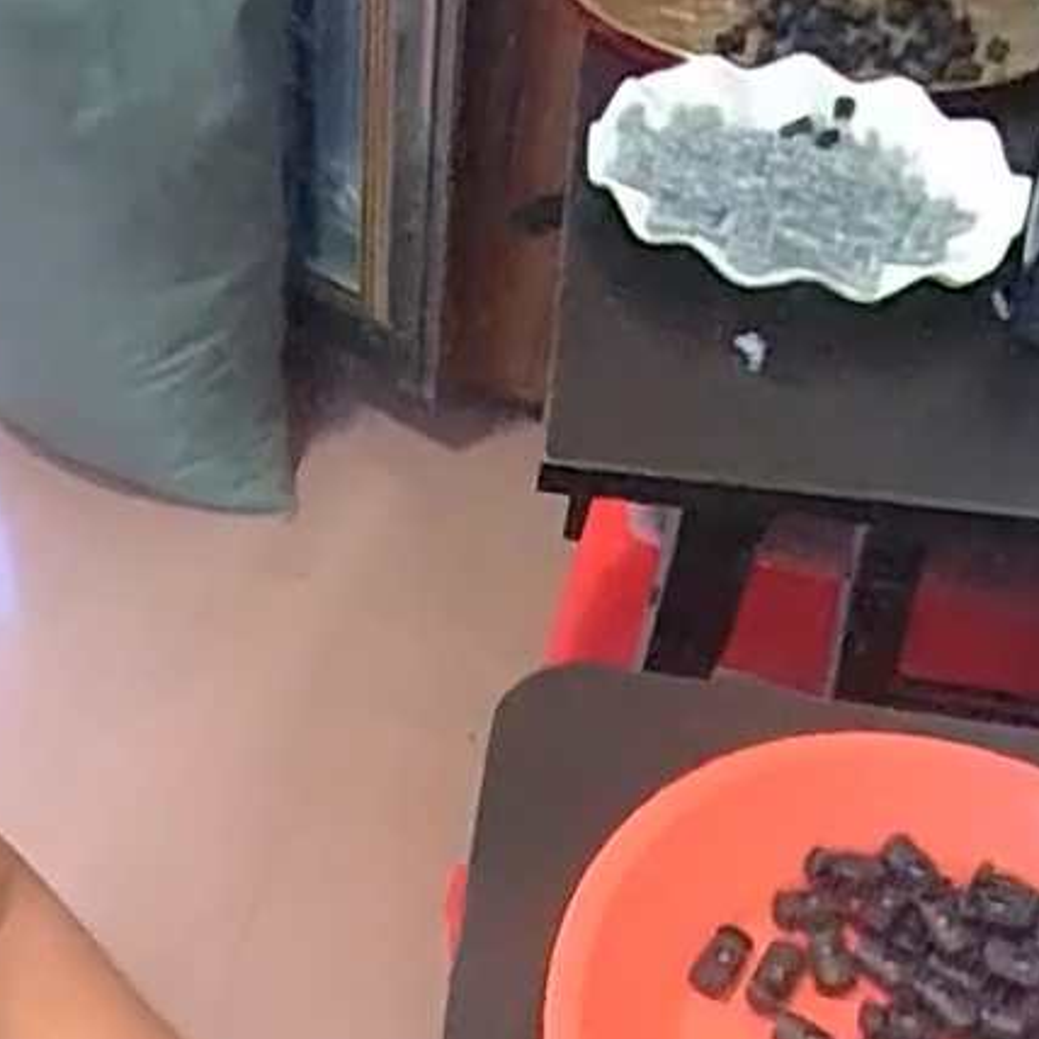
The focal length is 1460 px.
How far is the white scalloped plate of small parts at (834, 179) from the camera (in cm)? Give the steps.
Edges: (586, 148), (1030, 204)
True size ≈ 19.8 cm
Size in pixels = √((1030 − 586)² + (204 − 148)²) = 448 px
Depth = focal length × true size ÷ size in pixels = 1460 × 19.8 ÷ 448 = 64.5 cm
